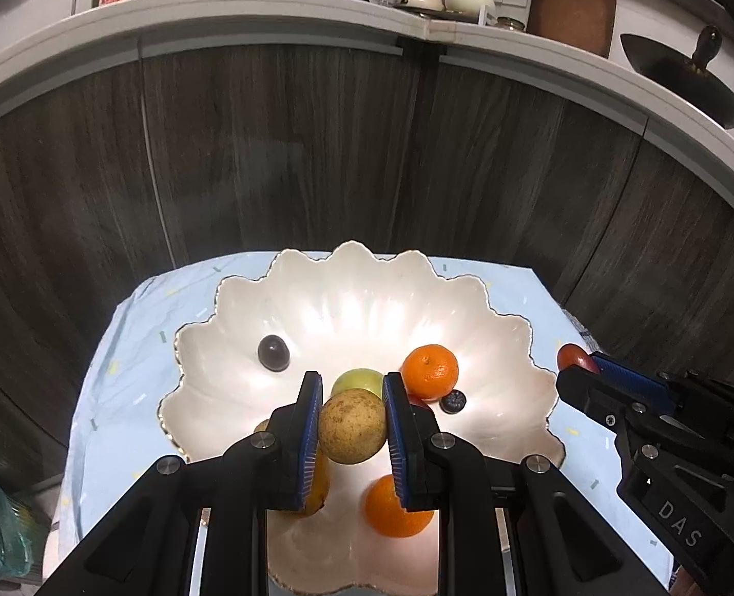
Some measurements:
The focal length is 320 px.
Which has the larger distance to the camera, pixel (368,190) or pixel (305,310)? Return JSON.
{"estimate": "pixel (368,190)"}
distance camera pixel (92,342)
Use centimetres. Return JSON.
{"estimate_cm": 33.0}
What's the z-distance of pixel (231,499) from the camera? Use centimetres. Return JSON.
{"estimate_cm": 5.4}
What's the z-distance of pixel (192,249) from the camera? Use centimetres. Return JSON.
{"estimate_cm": 38.8}
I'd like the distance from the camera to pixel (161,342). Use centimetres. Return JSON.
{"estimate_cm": 25.7}
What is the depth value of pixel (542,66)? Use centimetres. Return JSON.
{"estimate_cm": 29.2}
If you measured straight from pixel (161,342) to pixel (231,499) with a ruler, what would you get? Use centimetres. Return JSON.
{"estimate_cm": 26.4}
